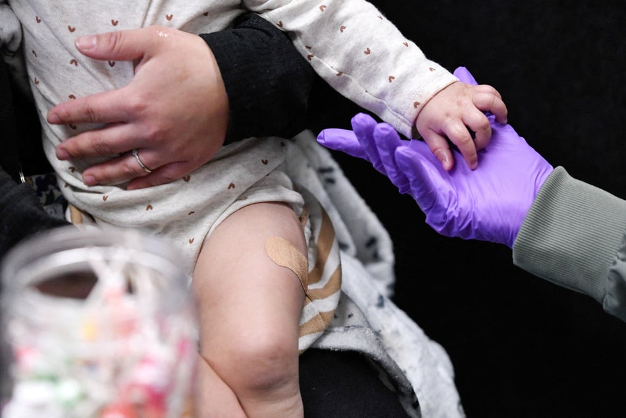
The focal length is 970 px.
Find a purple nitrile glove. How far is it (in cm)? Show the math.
Position in the image: (460, 186)
Endpoints: (320, 134), (531, 202)
Size in pixels = √((531 − 320)² + (202 − 134)²) = 222 px
Actual size ≈ 17.5 cm
Depth = focal length × actual size / size in pixels = 970 × 17.5 / 222 = 76.5 cm
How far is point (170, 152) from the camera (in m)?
0.744
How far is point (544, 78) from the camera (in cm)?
87.1
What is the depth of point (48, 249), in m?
0.515
